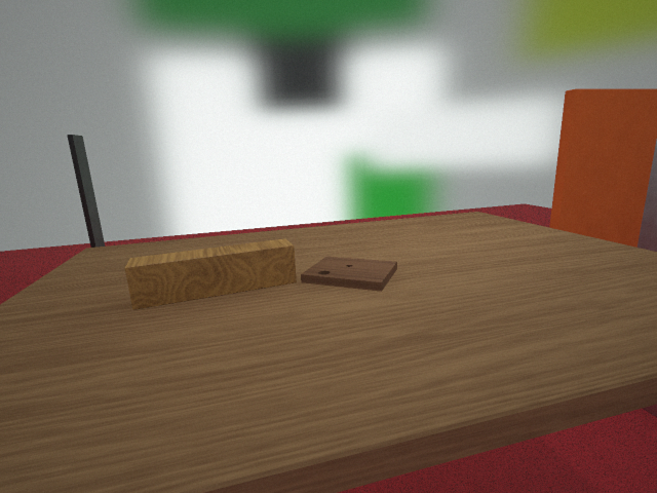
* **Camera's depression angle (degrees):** 15°
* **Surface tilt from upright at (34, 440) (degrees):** 90°
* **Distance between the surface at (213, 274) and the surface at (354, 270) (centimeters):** 19.6 centimetres
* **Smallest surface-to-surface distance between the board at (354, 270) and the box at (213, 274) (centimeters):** 0.7 centimetres
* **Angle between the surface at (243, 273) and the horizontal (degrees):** 90°
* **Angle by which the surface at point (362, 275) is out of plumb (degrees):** 89°
